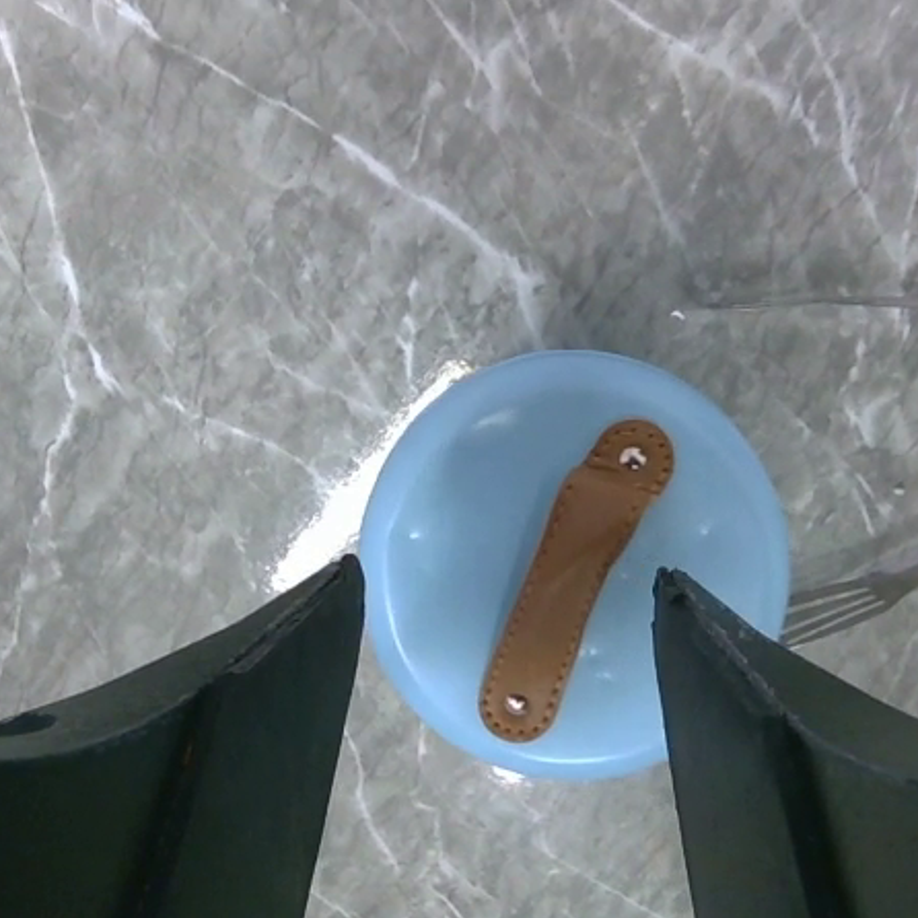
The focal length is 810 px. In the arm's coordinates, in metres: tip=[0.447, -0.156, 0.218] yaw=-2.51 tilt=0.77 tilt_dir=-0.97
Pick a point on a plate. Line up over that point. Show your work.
Plate: pixel (470, 480)
Spot straight below the gripper: (511, 544)
Offset right in the picture ≈ -0.009 m
Offset up in the picture ≈ 0.014 m
Picture right, in the arm's axes = (cos(yaw), sin(yaw)) = (cos(-2.51), sin(-2.51)) = (-0.807, -0.590)
Picture up, in the arm's axes = (-sin(yaw), cos(yaw)) = (0.590, -0.807)
Move = offset right × picture right + offset up × picture up = -0.009 × (-0.807, -0.590) + 0.014 × (0.590, -0.807) = (0.016, -0.006) m
New position = tip + move = (0.447, -0.156) + (0.016, -0.006) = (0.463, -0.162) m
Length of the move = √(0.016² + (-0.006)²) = 0.017 m
Lined up already (within 0.02 m)? 0.017 < 0.02, so yes
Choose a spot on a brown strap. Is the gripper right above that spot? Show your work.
Brown strap: pixel (604, 501)
Spot straight below the gripper: (511, 544)
Offset right in the picture ≈ 0.020 m
Offset up in the picture ≈ 0.011 m
Picture right, in the arm's axes = (cos(yaw), sin(yaw)) = (cos(-2.51), sin(-2.51)) = (-0.807, -0.590)
Picture up, in the arm's axes = (-sin(yaw), cos(yaw)) = (0.590, -0.807)
Move = offset right × picture right + offset up × picture up = 0.020 × (-0.807, -0.590) + 0.011 × (0.590, -0.807) = (-0.010, -0.021) m
New position = tip + move = (0.447, -0.156) + (-0.010, -0.021) = (0.437, -0.177) m
Length of the move = √((-0.010)² + (-0.021)²) = 0.023 m
Lined up (within 0.02 m)? 0.023 ≥ 0.02, so no
